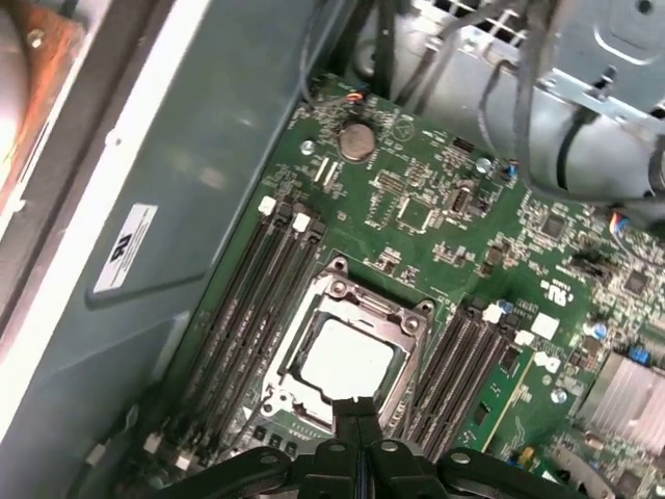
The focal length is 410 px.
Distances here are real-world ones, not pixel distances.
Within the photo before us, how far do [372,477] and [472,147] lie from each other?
183 mm

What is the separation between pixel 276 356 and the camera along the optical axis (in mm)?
239

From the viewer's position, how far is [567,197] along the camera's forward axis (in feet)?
0.74

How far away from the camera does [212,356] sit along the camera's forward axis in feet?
0.78

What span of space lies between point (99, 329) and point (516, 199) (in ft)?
0.71

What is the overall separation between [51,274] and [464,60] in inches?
9.64

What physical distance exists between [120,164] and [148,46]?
0.03m

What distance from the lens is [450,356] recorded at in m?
0.24

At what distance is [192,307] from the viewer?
23.6cm

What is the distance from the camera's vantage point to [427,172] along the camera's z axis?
23.6cm

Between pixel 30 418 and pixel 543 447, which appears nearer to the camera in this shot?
pixel 30 418

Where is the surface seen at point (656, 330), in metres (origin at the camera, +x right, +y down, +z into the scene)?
(0.189, 0.044, 0.236)

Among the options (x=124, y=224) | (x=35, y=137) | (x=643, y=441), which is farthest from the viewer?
(x=35, y=137)

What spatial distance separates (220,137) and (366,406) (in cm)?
11.4

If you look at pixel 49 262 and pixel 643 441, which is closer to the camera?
pixel 49 262

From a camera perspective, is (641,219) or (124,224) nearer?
(124,224)

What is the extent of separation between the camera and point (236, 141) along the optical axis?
7.07 inches

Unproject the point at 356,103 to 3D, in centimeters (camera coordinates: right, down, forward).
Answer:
(1.4, -8.1, 22.3)

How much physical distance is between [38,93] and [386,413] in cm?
28.7

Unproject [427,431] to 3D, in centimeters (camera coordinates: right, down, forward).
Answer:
(5.6, 10.3, 23.7)

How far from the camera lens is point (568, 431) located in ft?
0.78

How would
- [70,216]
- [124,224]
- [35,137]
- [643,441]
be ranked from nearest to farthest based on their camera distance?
[70,216] → [124,224] → [643,441] → [35,137]

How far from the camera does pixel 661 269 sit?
0.24 meters
